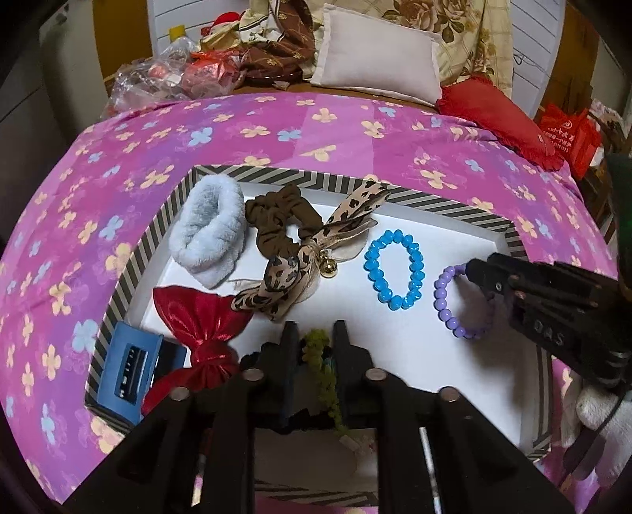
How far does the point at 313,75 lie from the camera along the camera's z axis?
544 mm

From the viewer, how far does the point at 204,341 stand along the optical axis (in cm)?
13.2

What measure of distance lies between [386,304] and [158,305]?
159 millimetres

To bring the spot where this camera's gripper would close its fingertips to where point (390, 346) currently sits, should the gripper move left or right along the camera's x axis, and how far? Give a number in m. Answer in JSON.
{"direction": "right", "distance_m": 0.051}

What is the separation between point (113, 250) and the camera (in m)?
0.189

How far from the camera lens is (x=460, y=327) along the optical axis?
162 mm

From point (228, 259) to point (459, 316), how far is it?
7.31 inches

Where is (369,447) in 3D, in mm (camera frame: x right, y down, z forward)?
(32, 111, 116)

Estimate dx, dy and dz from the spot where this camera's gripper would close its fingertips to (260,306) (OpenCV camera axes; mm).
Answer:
(-31, -12, 0)

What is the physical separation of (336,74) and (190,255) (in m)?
0.677

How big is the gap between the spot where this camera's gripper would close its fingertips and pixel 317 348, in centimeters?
1.5

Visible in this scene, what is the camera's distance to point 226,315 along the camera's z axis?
14.8 centimetres

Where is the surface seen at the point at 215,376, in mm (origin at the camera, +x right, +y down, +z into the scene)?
(-57, 62, 119)

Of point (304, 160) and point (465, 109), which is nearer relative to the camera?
point (304, 160)

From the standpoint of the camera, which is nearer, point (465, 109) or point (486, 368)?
point (486, 368)

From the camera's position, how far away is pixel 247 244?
19.4 cm

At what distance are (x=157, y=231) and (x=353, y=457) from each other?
0.217 m

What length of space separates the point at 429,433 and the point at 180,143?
1.380 ft

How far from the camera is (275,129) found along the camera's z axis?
0.317m

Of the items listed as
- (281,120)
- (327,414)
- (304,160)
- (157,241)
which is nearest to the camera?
(327,414)

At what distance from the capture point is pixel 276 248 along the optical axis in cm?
17.6

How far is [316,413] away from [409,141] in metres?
0.337

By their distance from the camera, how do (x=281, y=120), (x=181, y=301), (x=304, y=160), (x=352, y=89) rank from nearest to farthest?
(x=181, y=301)
(x=304, y=160)
(x=281, y=120)
(x=352, y=89)

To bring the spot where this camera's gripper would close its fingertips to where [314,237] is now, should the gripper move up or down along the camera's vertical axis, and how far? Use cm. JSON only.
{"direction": "up", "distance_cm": 5.5}

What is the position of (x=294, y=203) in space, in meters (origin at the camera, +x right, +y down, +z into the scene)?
(-0.017, -0.048, 0.184)

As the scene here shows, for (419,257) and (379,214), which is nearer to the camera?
(419,257)

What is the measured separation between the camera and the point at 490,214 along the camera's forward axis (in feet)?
0.626
